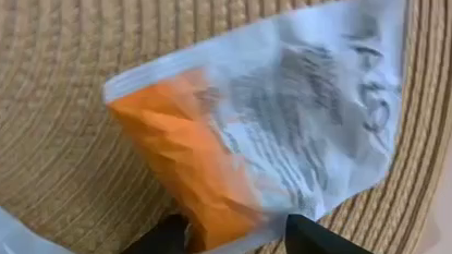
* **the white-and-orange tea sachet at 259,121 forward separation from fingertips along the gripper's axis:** 7 millimetres
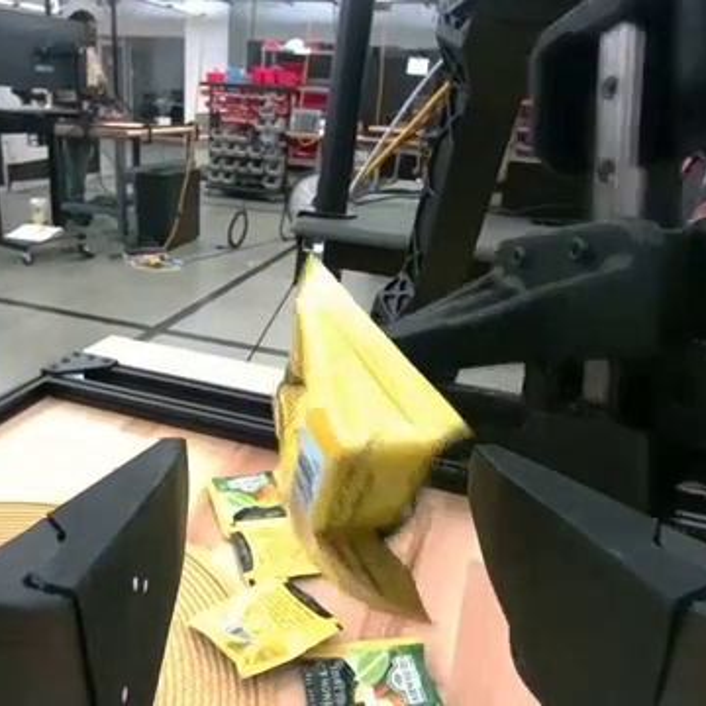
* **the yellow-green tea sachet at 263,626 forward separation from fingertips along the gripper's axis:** 213 millimetres
